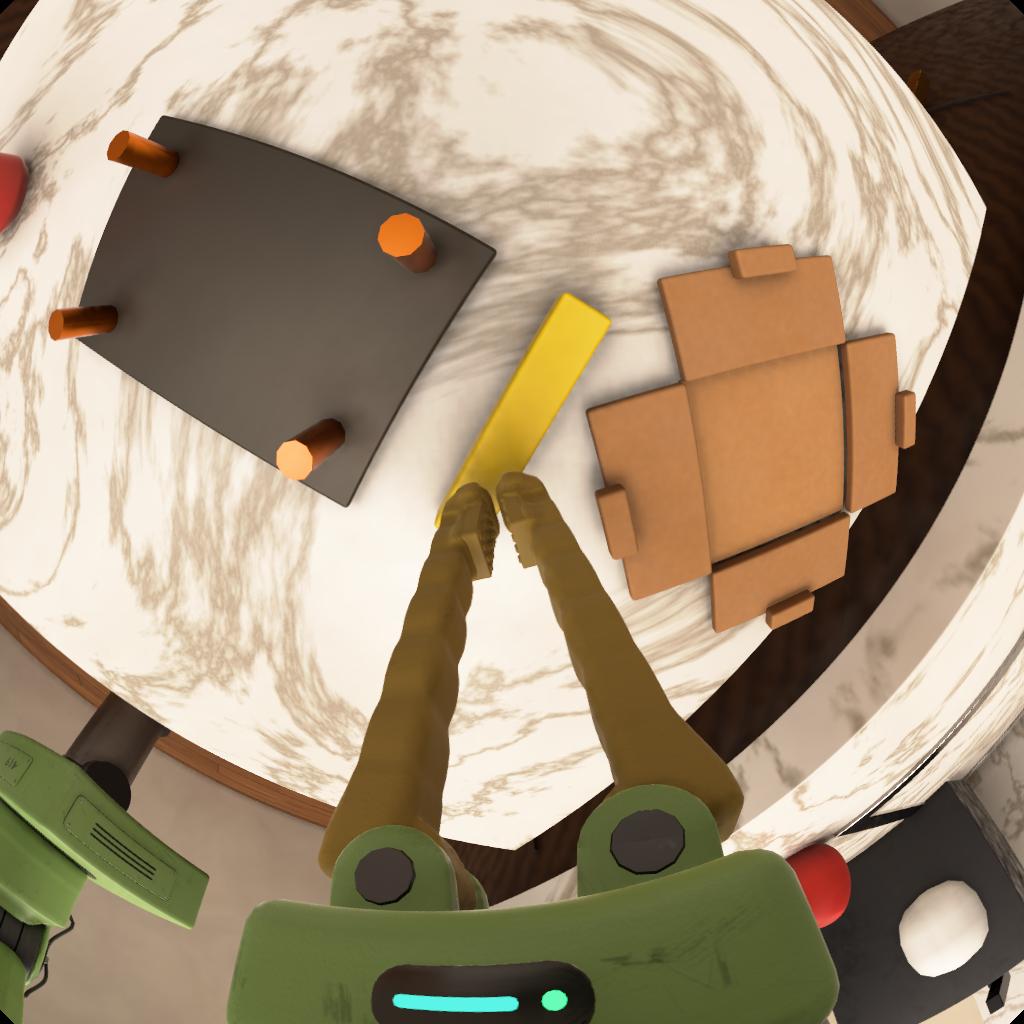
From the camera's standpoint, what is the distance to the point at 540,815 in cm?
34.5

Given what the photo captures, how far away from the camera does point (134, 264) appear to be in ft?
0.450

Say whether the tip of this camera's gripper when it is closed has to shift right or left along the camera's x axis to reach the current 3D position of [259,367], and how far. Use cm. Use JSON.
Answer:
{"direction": "left", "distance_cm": 11.2}

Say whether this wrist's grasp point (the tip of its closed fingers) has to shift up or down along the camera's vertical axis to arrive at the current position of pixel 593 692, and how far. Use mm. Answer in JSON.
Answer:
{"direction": "down", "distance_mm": 33}

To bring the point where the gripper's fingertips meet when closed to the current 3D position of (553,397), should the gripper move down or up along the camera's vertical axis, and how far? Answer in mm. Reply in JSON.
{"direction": "up", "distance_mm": 47}

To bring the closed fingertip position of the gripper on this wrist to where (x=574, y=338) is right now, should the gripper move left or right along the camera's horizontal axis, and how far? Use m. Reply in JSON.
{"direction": "right", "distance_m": 0.032}

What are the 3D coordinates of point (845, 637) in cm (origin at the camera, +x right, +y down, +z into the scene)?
(28.9, 10.9, 28.4)

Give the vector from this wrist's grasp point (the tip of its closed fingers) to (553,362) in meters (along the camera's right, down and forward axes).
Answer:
(0.023, -0.060, -0.003)

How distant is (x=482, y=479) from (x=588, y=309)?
86 mm

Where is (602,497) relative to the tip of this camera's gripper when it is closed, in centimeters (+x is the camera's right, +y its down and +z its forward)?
(4.7, -0.5, 1.9)

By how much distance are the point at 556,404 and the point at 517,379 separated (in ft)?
0.064

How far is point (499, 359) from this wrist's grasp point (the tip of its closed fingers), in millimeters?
68

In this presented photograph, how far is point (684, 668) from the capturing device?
27.1 centimetres

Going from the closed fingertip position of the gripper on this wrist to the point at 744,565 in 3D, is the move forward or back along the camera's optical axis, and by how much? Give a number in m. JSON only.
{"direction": "forward", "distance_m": 0.052}

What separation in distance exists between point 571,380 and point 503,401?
0.098ft

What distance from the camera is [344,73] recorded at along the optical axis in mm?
118

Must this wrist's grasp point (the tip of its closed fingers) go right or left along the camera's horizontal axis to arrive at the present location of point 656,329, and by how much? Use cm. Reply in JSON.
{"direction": "right", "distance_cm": 7.4}

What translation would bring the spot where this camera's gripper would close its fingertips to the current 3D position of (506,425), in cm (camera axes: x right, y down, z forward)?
(0.3, -3.5, 0.6)

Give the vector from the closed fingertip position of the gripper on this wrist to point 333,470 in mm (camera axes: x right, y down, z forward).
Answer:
(-79, -18, 19)

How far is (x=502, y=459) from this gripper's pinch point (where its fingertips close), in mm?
25
